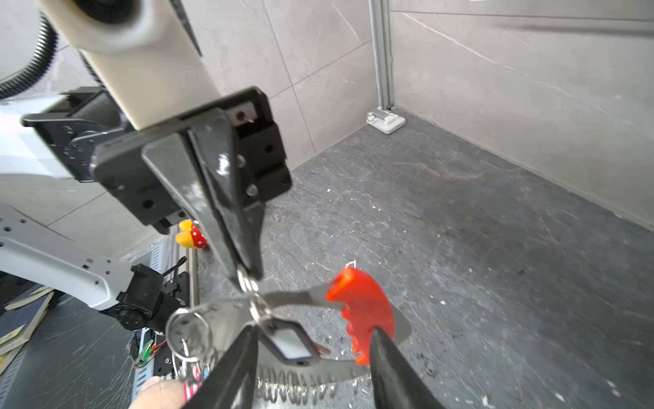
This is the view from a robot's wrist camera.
Operator: Depth estimate for the red plastic segment at 369,316, please. Tell me briefly.
Robot: About 12.0 centimetres from the camera.
Operator: Is the gripper to the left of the red plastic segment at 369,316 in the image?
Robot: Yes
